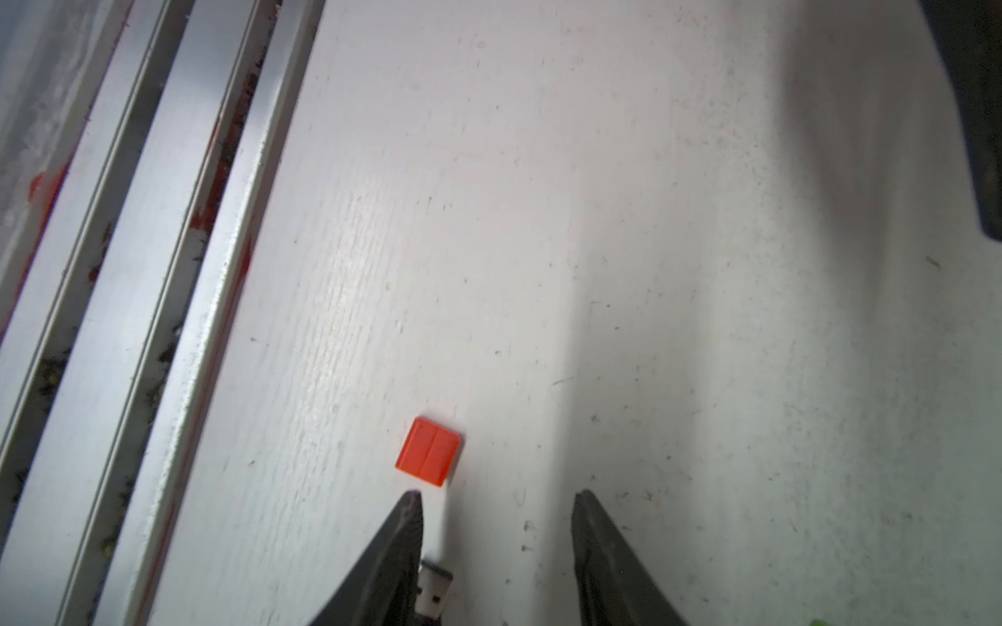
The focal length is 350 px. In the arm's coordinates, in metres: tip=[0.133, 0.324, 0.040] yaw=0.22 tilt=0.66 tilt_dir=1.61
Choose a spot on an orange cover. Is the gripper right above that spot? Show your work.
Orange cover: pixel (429, 452)
Going straight down, the gripper lands at: (487, 479)
Offset right in the image ≈ -0.021 m
Offset up in the image ≈ 0.011 m
Image right, in the arm's axes = (cos(yaw), sin(yaw)) = (cos(0.22), sin(0.22)) = (0.976, 0.218)
Image up, in the arm's axes = (-sin(yaw), cos(yaw)) = (-0.218, 0.976)
Move = offset right * image right + offset up * image up = -0.021 * (0.976, 0.218) + 0.011 * (-0.218, 0.976) = (-0.023, 0.006) m
New position = tip + move = (0.133, 0.324) + (-0.023, 0.006) = (0.110, 0.330) m
Length of the move = sqrt((-0.023)^2 + 0.006^2) = 0.024 m
Lined up (within 0.02 m)? 0.024 >= 0.02, so no
